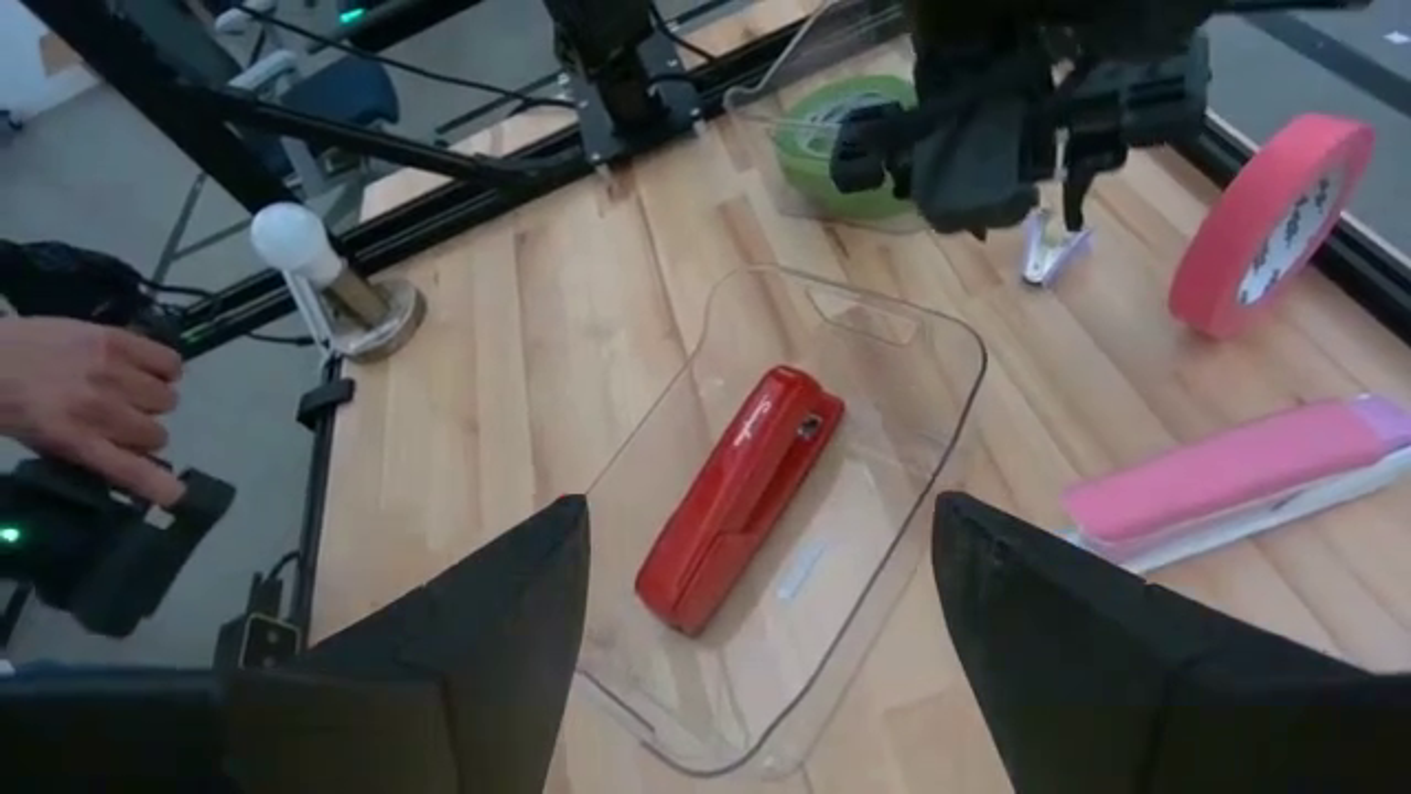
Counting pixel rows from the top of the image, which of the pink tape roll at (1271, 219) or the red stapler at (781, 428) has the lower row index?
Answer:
The pink tape roll
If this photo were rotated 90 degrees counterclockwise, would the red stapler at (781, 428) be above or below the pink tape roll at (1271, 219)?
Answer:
Below
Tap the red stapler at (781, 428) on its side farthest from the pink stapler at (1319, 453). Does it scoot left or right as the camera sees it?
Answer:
Right
